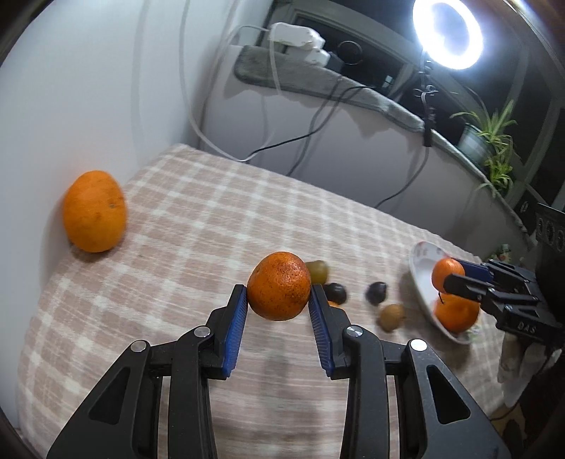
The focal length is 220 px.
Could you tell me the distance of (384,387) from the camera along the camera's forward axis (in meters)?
0.048

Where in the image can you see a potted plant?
(491, 144)

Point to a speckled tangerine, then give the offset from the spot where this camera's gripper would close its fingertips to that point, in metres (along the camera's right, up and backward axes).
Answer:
(278, 285), offset (0.000, 0.009, 0.021)

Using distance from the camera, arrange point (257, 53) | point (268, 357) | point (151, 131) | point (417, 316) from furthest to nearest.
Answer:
point (257, 53) → point (151, 131) → point (417, 316) → point (268, 357)

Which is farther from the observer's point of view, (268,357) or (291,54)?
(291,54)

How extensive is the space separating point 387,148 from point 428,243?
25.8 centimetres

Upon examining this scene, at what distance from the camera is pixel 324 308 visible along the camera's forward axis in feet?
0.316

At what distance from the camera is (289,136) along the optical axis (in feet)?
1.463

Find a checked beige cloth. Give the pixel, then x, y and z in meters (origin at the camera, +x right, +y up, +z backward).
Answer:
(176, 219), at (-0.109, 0.016, -0.213)

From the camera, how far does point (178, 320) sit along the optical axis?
0.144 metres

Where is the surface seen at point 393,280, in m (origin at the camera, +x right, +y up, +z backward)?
(0.152, -0.060, -0.255)

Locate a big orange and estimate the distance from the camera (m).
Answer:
(95, 210), 0.127 m

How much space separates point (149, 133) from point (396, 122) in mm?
474

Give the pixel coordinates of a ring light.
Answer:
[446,34]

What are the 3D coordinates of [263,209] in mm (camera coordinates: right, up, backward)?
(-18, 31, -267)

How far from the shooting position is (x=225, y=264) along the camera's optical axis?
0.643ft

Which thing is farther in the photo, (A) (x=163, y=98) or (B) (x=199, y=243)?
(A) (x=163, y=98)

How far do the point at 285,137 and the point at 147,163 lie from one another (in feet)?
0.986

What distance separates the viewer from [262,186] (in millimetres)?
303

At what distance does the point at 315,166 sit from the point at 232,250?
0.357 meters

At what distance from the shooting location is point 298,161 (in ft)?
1.597

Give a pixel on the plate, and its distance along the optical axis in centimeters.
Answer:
(420, 268), 27.0 centimeters

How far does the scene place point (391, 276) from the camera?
0.258m
